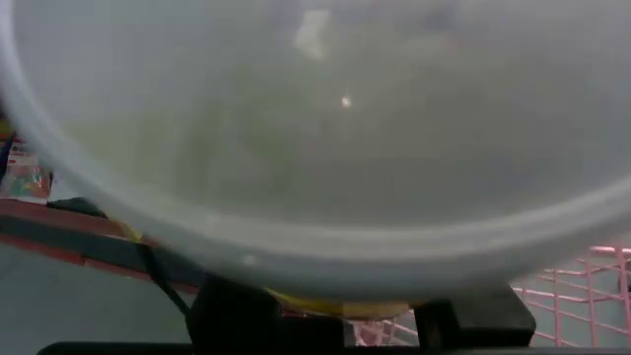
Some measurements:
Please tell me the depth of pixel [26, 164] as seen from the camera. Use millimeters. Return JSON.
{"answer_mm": 609}
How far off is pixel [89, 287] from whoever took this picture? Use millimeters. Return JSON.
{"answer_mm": 1048}
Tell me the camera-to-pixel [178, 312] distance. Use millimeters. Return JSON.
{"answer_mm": 923}
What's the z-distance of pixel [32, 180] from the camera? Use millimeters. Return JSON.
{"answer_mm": 596}
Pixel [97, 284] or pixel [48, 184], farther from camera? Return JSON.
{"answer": "pixel [97, 284]"}
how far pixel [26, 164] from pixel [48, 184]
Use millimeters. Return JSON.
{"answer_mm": 79}
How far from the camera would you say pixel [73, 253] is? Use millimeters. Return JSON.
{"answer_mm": 1031}
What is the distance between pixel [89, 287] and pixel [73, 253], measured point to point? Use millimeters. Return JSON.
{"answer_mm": 121}
